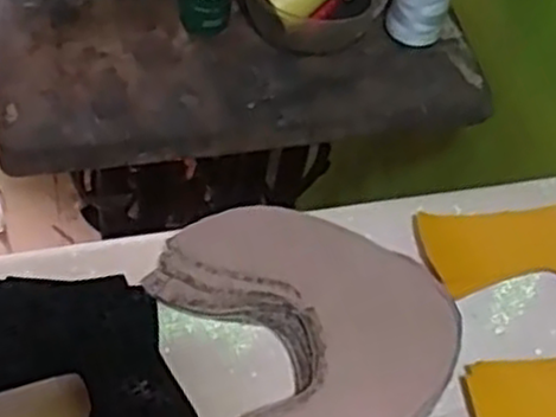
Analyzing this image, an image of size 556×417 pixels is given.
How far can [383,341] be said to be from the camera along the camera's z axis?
20.75 inches

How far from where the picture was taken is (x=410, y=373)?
1.697 ft

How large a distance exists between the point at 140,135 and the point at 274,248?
0.154m

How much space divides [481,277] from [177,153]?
9.22 inches

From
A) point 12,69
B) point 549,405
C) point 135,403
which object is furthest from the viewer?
point 12,69

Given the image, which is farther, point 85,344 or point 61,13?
point 61,13

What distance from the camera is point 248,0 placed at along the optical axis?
65.8 centimetres

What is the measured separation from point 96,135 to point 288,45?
0.565 ft

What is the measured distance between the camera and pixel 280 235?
1.785ft

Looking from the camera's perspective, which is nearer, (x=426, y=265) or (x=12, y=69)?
(x=426, y=265)

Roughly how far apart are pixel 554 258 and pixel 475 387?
10.7 cm

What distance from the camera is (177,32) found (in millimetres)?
680

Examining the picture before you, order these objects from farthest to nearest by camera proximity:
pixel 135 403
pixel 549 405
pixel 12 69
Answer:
pixel 12 69, pixel 549 405, pixel 135 403

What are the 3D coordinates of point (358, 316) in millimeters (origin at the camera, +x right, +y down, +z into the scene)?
(48, 66, 535)

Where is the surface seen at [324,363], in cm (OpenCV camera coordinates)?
(2.6, 9.1, 51.7)

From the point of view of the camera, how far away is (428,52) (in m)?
0.711

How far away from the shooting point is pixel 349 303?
1.760 ft

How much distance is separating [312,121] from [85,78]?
0.179m

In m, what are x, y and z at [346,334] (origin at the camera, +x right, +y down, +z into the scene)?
(0.041, 0.076, 0.529)

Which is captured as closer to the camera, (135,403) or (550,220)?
(135,403)

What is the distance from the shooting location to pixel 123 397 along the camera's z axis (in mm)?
491

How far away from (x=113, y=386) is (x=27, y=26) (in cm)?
31.3

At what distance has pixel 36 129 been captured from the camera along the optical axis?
0.619 m
